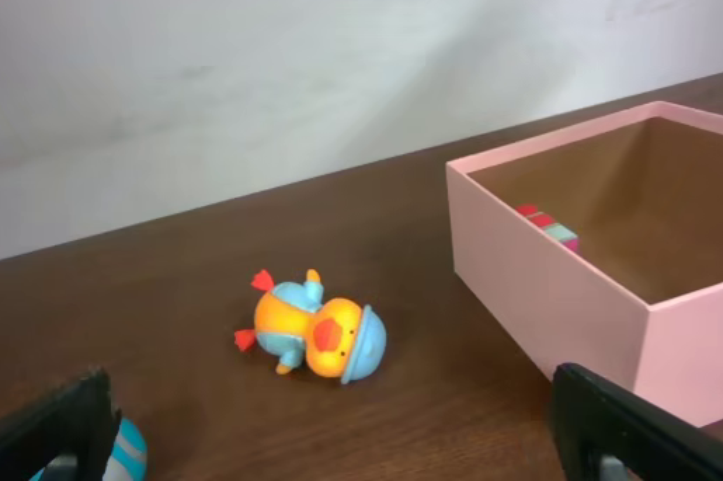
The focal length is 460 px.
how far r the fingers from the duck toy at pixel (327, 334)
The duck toy at pixel (327, 334) is 19.9 cm away.
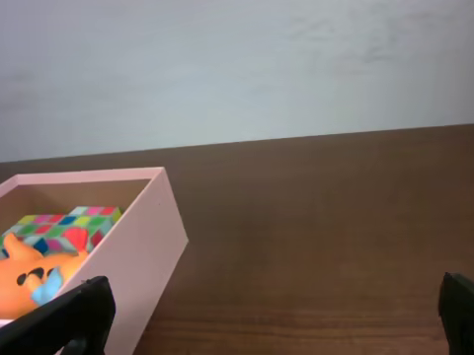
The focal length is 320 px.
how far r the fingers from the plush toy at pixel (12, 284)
The plush toy at pixel (12, 284) is 28.6 cm away.
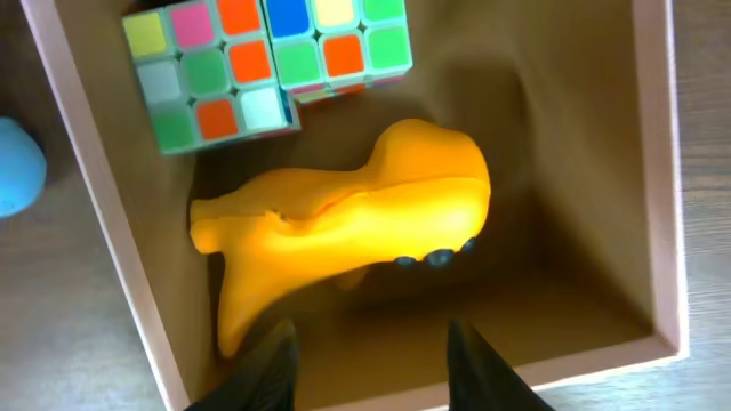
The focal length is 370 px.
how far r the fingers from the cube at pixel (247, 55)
The cube at pixel (247, 55) is 12.2 cm away.
